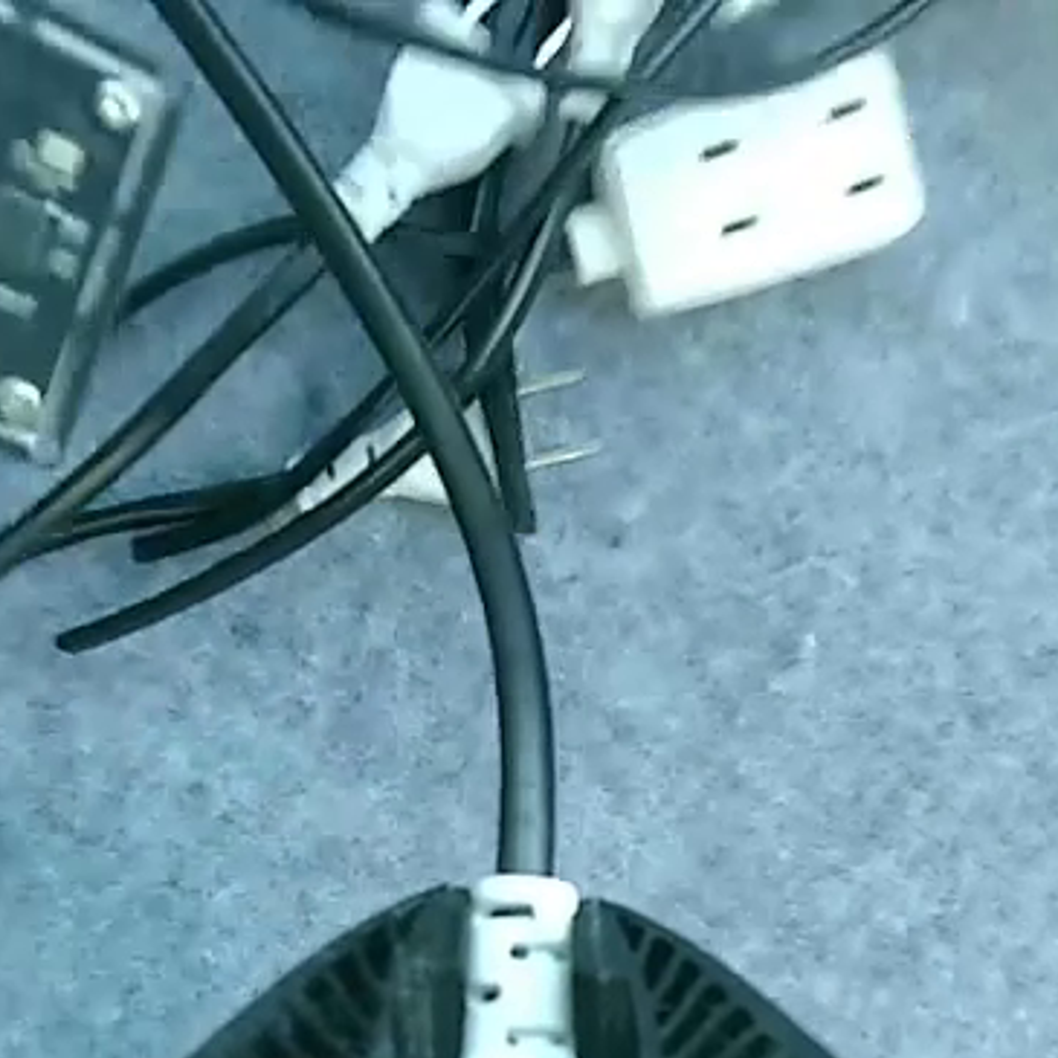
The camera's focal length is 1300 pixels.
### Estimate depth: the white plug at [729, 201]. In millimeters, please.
The camera is 207 mm from the white plug at [729, 201].

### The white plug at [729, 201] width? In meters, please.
The white plug at [729, 201]: about 0.028 m.

